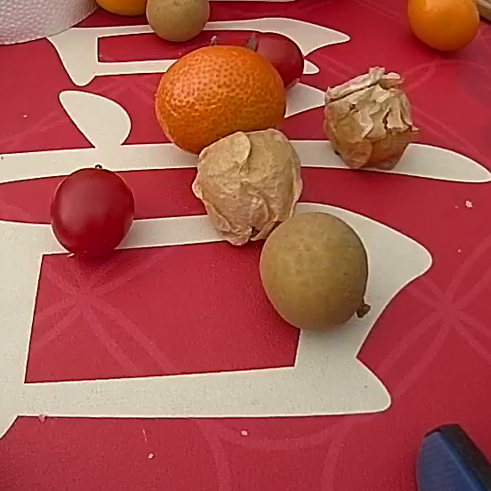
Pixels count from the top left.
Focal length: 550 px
1. If this photo were flipped upside down, would the mandarin at <215, 93> appear below the cherry tomato at <92, 210>?
yes
2. Which side of the cherry tomato at <92, 210>, right or left from the camera's view, is nearer to the mandarin at <215, 93> for a hand to reach in?
right
3. If a person described the cherry tomato at <92, 210> as being to the left of the mandarin at <215, 93> here, did they make an error?
no
